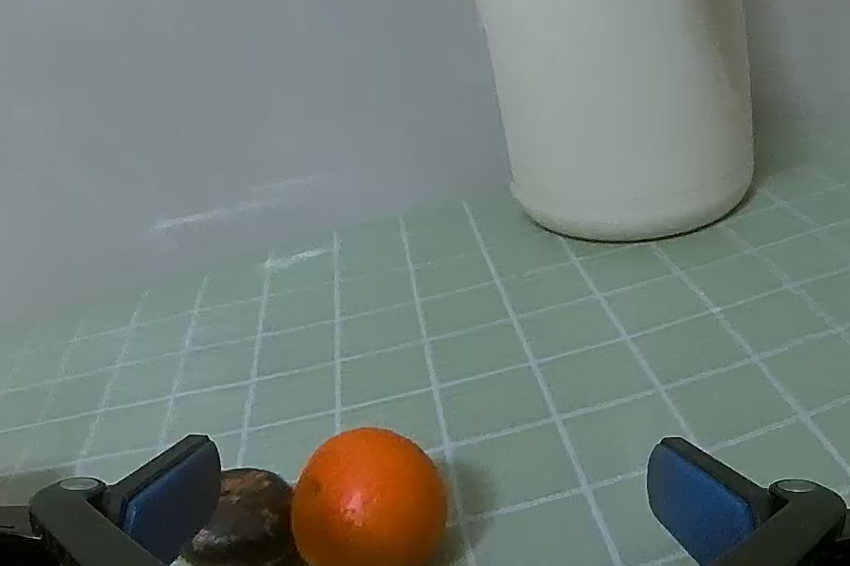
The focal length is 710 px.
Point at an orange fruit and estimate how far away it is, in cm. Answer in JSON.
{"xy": [370, 497], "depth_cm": 16.1}
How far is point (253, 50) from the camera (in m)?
0.381
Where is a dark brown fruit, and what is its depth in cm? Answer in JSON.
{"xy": [245, 540], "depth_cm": 17.1}
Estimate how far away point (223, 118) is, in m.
0.396
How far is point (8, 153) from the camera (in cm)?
39.1
